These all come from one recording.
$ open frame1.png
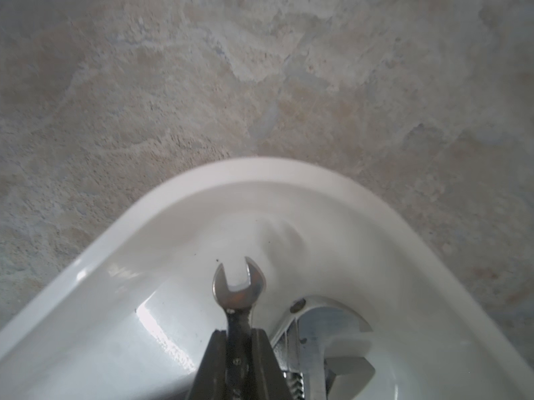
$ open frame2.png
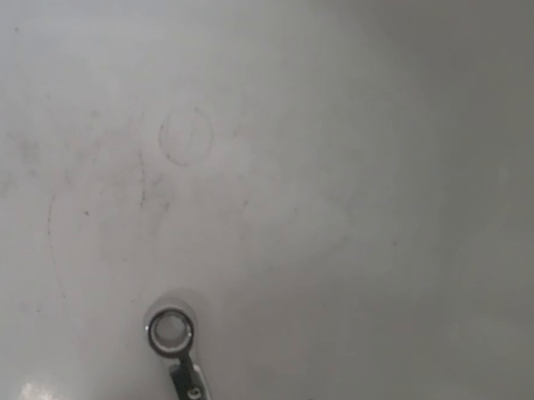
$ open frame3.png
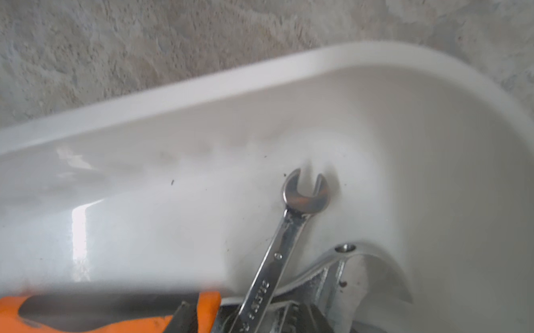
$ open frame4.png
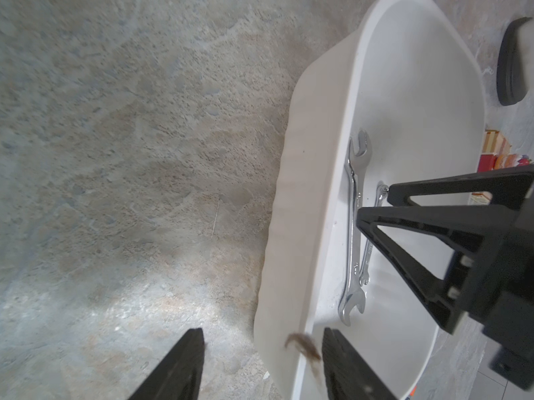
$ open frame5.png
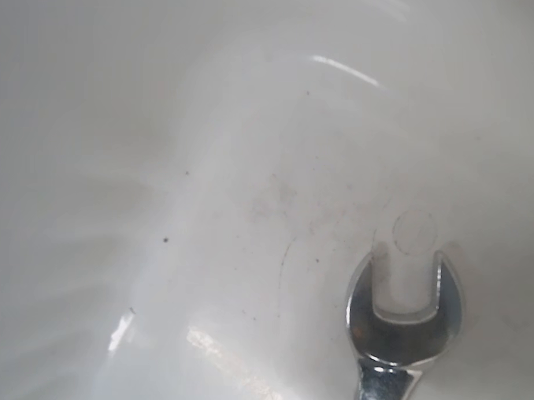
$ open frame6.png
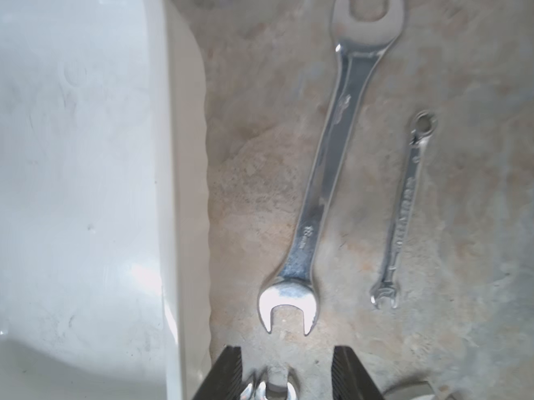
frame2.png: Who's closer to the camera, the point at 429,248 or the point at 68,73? the point at 68,73
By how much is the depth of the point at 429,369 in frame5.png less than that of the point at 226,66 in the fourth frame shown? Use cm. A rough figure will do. 2 cm
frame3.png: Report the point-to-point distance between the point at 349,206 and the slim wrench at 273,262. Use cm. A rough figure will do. 4 cm
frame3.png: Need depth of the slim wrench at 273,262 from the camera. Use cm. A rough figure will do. 12 cm
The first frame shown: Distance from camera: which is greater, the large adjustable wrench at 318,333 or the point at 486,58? the point at 486,58
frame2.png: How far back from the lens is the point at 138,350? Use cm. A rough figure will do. 9 cm
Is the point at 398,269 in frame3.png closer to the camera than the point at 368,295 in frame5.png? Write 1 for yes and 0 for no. 0
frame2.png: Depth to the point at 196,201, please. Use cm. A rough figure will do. 9 cm
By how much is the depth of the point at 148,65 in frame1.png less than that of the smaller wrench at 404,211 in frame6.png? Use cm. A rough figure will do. 2 cm
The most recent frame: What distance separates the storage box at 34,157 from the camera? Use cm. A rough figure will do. 17 cm
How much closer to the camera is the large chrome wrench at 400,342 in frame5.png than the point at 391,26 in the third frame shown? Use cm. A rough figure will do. 3 cm
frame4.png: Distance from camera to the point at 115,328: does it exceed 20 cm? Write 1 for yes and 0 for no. 0
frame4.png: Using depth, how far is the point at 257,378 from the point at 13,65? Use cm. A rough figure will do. 23 cm
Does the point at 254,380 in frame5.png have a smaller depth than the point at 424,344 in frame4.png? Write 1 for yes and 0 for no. 1
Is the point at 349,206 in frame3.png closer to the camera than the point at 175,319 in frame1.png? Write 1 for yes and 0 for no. 0
